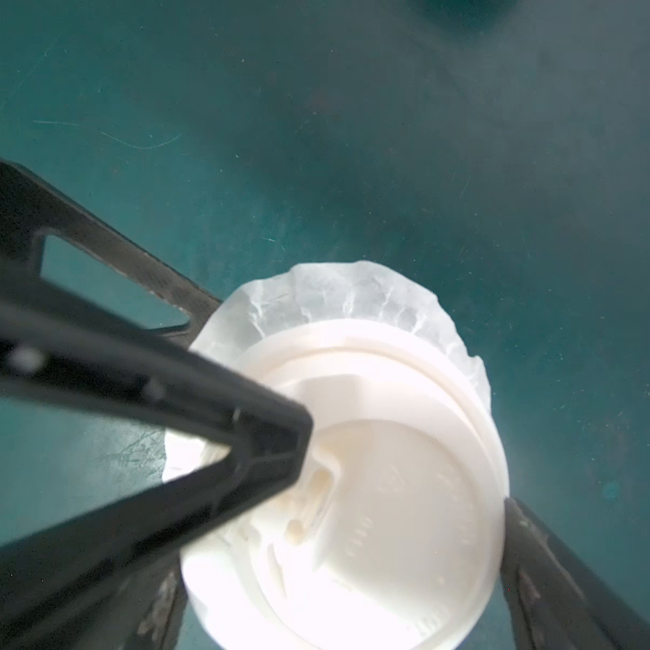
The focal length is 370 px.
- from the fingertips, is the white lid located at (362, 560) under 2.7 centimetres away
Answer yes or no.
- yes
